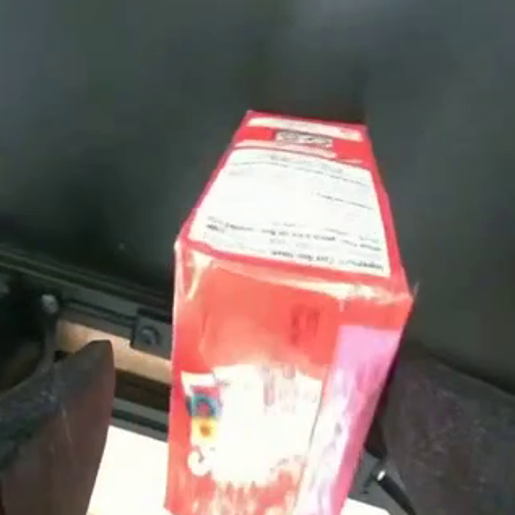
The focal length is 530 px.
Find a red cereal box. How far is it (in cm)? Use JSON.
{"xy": [298, 325], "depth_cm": 8.5}
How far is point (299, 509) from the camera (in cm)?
10.2
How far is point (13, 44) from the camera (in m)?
0.188
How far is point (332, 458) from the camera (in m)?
0.096
